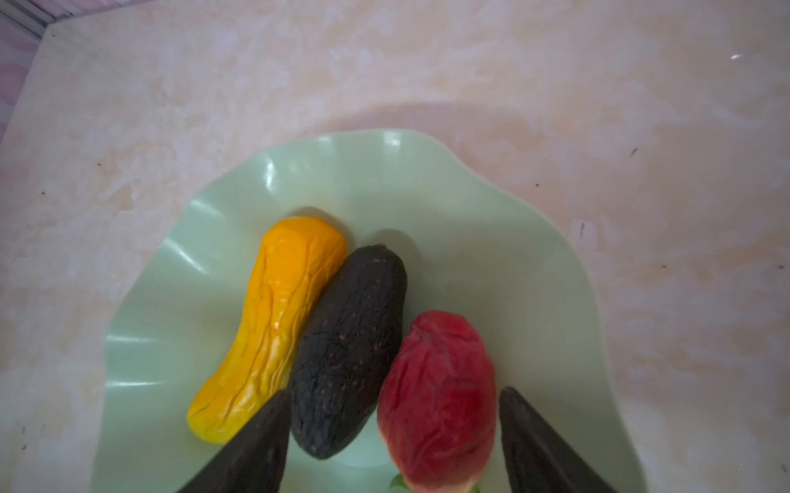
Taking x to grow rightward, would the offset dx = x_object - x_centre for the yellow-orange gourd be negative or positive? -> Negative.
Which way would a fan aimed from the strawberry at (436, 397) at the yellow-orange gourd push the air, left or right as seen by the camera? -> Left.
